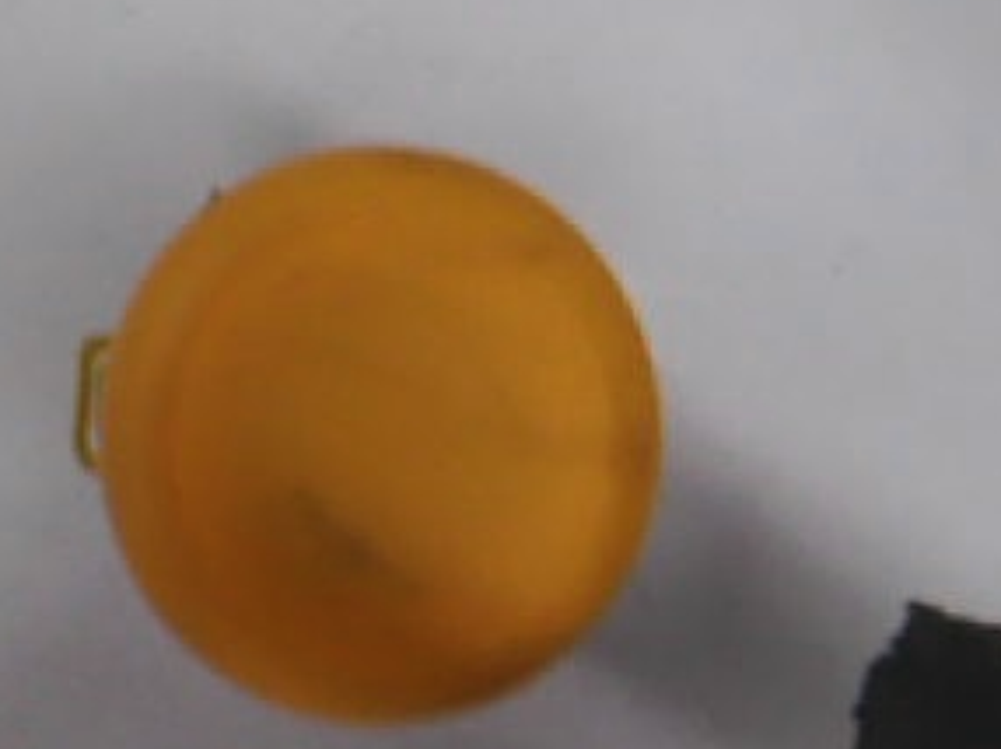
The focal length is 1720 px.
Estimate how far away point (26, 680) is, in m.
0.189
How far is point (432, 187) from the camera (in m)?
0.116
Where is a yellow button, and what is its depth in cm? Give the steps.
Pixel: (386, 411)
Edge pixels: (379, 148), (379, 719)
Span in pixels = 719 - 148 = 571 px
True span ≈ 3.9 cm
Distance from the camera = focal length * true span / span in pixels = 1720 * 3.9 / 571 = 11.7 cm
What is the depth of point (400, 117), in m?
0.191
